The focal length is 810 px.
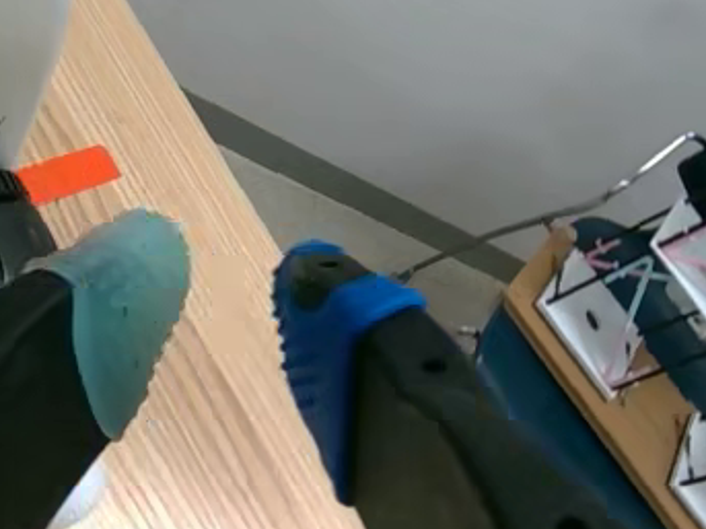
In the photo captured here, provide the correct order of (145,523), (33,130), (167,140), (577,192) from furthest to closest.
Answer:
(577,192) > (167,140) > (33,130) > (145,523)

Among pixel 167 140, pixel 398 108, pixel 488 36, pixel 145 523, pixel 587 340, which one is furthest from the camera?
pixel 398 108

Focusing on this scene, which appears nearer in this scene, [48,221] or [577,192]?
[48,221]

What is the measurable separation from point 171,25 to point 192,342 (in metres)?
0.936

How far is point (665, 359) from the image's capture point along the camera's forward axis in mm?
1152

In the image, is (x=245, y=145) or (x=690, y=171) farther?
(x=245, y=145)

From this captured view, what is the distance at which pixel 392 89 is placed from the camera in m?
1.312

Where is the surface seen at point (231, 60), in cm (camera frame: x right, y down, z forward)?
(-19.5, -32.5, 127.0)

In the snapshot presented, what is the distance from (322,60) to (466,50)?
0.222m

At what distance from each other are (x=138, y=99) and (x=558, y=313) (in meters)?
0.747

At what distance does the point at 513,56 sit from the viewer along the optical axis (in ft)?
4.056

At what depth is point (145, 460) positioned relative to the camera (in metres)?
0.354

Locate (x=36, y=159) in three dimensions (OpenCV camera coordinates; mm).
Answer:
(-153, -51, 377)

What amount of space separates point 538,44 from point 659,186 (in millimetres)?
325

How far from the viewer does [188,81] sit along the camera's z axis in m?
1.317

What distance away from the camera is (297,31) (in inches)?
47.73

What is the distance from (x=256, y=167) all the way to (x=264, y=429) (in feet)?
3.701

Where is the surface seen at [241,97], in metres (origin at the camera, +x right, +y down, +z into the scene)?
(-0.189, -0.282, 1.348)

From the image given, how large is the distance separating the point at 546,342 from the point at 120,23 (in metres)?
0.736

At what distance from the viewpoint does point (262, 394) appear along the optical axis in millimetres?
406

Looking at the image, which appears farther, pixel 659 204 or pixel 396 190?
pixel 396 190

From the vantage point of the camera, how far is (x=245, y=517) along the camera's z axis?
0.373 m

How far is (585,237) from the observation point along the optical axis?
1171 mm
